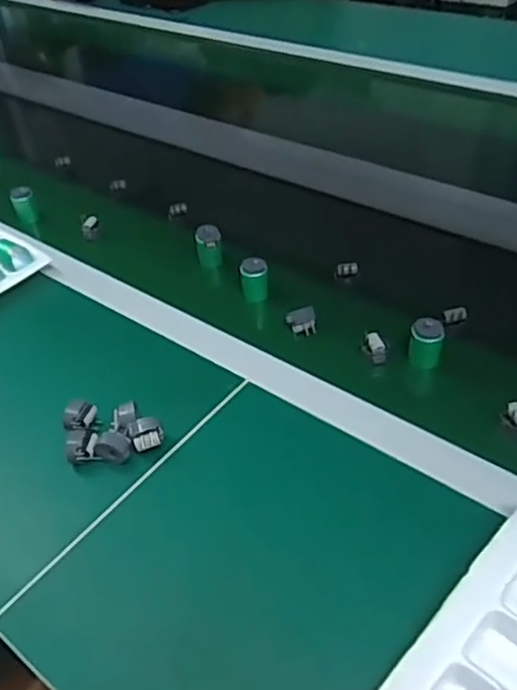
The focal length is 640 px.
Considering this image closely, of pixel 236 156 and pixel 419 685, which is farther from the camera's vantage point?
pixel 236 156

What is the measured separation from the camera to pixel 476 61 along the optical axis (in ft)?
4.64

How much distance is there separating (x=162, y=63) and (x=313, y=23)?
0.45 m

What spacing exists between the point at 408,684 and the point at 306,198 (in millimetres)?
747

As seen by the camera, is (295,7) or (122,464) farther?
(295,7)

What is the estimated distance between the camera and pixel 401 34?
58.45 inches

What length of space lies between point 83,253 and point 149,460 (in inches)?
15.41

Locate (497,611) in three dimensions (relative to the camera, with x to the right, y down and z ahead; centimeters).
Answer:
(15.1, 16.9, 40.0)

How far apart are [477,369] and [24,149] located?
1847 mm

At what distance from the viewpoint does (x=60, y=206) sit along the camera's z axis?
86.8 centimetres

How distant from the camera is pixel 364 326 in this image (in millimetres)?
721

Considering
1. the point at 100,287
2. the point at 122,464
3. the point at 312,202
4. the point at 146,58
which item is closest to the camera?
the point at 122,464

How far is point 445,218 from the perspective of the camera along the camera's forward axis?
0.86 m

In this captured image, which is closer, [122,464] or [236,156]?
[122,464]

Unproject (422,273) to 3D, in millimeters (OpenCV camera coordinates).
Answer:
(228, -98, 913)

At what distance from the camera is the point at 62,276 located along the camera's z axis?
73.4cm

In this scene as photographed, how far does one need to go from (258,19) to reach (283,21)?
5.9cm

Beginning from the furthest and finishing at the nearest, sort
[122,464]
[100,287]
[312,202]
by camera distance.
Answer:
[312,202], [100,287], [122,464]

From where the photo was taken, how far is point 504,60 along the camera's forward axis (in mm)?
1367

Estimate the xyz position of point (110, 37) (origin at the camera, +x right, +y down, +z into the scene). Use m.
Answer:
(-0.400, -0.818, 1.749)

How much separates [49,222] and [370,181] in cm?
45.5

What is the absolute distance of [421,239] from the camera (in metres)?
0.89

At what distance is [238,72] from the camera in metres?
1.70
